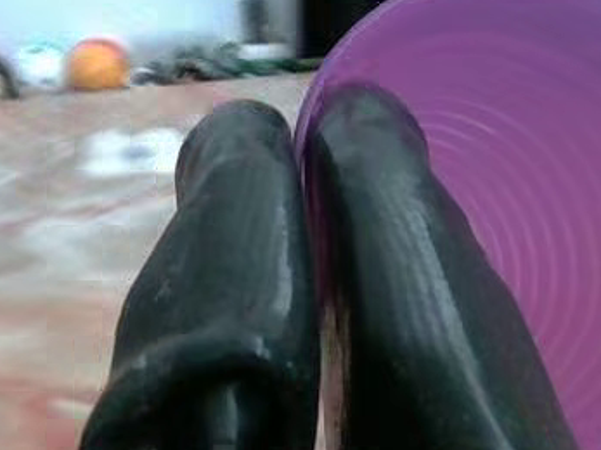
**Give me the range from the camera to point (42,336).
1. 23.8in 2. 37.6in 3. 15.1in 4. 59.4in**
3.

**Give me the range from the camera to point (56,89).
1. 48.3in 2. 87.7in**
1.

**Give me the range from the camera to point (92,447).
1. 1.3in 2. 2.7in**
2.

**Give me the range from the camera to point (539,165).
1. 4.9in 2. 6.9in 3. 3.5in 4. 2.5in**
1.

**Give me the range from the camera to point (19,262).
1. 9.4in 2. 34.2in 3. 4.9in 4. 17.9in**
4.

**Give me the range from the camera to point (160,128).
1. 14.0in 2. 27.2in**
2.

